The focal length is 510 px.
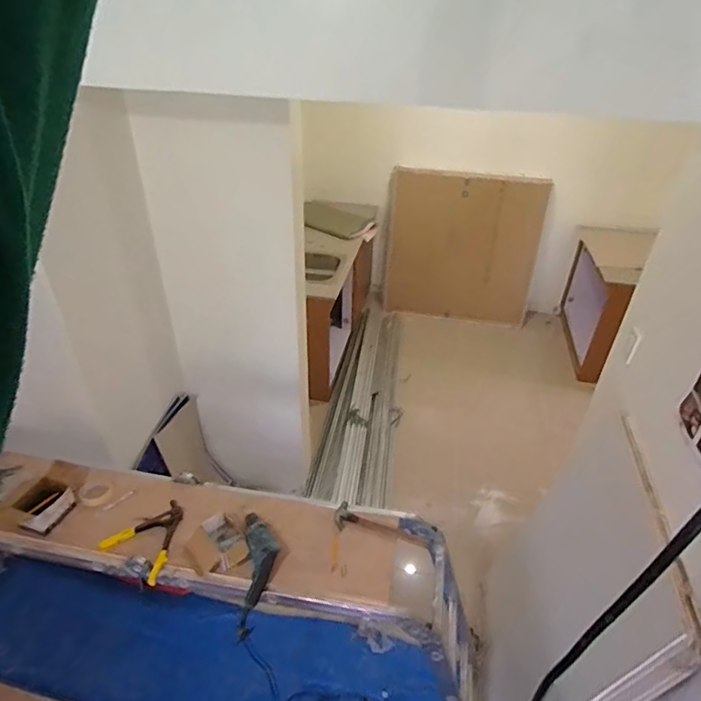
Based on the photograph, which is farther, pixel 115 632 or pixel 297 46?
pixel 115 632

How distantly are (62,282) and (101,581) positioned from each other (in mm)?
1493

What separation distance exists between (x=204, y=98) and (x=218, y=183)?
0.364 metres

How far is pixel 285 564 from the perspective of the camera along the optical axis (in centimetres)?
159.3

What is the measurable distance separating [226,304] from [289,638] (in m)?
1.552

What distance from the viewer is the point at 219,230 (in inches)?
88.85

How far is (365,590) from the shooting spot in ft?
4.932

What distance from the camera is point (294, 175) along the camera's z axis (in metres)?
2.056

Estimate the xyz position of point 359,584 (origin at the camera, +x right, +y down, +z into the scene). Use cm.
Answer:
(2.6, 69.7, 151.3)

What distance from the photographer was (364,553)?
1580 millimetres

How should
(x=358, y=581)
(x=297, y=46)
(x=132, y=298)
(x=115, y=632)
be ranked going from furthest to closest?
(x=115, y=632), (x=132, y=298), (x=358, y=581), (x=297, y=46)

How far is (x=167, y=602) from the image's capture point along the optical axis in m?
2.423

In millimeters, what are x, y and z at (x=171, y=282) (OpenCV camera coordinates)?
(-826, -313, 2343)

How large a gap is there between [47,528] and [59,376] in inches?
20.85

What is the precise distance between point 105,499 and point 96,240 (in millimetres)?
922

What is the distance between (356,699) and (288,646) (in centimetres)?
36.6

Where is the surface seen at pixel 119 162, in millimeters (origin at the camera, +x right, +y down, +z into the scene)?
(-821, -669, 1806)

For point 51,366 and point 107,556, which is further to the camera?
point 51,366

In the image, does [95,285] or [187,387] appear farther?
[187,387]

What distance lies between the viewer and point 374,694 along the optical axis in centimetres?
215.7

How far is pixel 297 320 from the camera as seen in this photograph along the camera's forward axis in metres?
2.471

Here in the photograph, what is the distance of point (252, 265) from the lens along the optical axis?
93.14 inches

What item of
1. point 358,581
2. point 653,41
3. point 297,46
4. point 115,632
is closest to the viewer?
point 653,41
